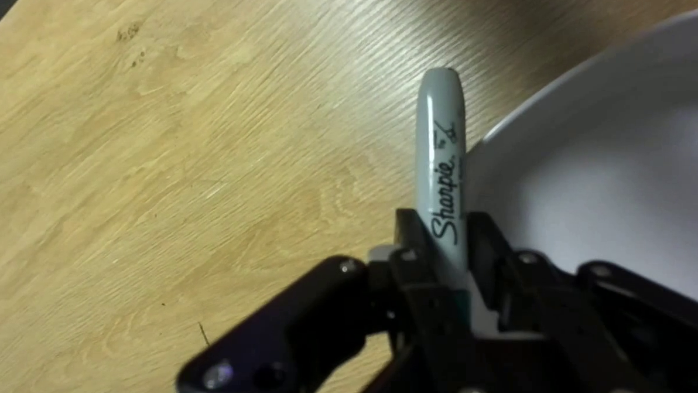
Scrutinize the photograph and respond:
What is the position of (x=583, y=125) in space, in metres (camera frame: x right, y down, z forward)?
(0.122, -0.037, 0.222)

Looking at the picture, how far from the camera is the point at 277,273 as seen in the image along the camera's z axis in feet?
1.02

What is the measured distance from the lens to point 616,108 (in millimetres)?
215

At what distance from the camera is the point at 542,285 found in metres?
0.11

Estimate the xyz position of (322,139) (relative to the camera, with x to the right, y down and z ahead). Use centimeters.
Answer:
(-1.8, -3.9, 29.6)

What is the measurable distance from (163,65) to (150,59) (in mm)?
16

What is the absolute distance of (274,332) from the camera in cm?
9.4

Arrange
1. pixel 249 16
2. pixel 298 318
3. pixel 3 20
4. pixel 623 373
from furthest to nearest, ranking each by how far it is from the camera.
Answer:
pixel 3 20 → pixel 249 16 → pixel 298 318 → pixel 623 373

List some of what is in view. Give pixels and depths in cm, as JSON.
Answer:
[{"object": "white bowl", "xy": [618, 176], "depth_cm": 22.0}, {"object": "Sharpie marker", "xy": [440, 146], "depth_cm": 15.9}]

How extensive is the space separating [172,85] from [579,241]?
31.3 centimetres

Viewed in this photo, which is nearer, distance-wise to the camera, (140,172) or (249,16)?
(249,16)

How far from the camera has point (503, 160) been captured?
0.23m

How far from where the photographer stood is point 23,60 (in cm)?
42.1

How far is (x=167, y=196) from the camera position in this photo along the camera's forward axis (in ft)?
1.16

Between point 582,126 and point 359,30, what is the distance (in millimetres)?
150

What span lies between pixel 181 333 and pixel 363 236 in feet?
0.59

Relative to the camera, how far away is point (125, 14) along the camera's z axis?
36.9cm

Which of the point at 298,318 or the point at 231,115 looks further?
the point at 231,115
